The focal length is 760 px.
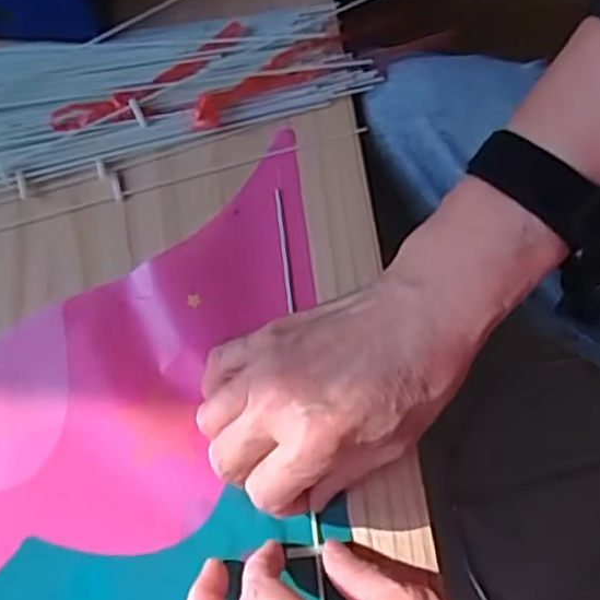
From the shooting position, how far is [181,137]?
1.397 ft

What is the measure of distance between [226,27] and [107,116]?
0.09 meters

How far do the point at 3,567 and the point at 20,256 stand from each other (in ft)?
0.51

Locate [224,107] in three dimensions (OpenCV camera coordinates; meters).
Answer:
(-0.044, -0.110, 0.426)

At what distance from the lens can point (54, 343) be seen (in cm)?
38.5

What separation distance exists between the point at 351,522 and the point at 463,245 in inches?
5.85

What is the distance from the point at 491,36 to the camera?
2.252 ft

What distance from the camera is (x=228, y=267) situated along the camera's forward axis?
39.9cm

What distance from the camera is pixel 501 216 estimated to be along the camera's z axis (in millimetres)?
294

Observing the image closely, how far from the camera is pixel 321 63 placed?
44.0cm

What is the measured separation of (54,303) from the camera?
1.284ft

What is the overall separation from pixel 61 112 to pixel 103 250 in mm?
84

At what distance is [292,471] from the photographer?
0.31m

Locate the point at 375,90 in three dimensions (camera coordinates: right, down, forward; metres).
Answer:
(0.044, -0.125, 0.444)

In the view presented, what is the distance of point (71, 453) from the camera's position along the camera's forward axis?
1.210 ft

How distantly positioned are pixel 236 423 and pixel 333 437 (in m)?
0.05

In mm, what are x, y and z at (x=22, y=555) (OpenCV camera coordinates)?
(-129, 118, 355)
